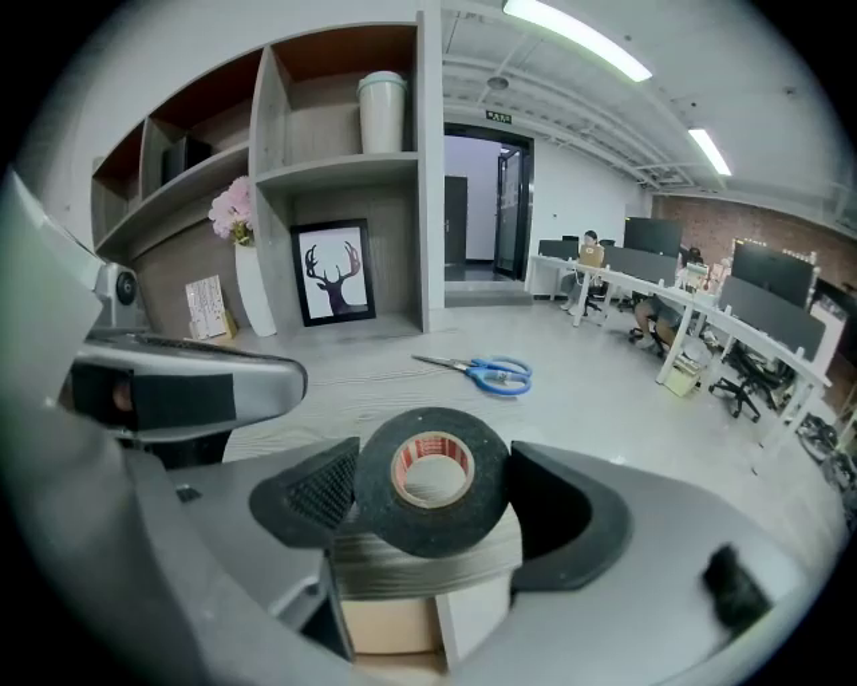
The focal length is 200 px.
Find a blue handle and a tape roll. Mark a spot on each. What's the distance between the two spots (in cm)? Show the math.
Blue handle: pixel (489, 363), depth ≈ 24.2 cm
Tape roll: pixel (426, 523), depth ≈ 6.5 cm
Gap in the image plane ≈ 8.6 cm
Depth gap = 24.2 − 6.5 = 17.7 cm
Distance = √(gap in the image plane² + depth gap²) = √(8.6² + 17.7²) = 19.7 cm
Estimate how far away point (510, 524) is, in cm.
10.2
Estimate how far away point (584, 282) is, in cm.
200.1
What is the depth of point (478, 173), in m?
2.867
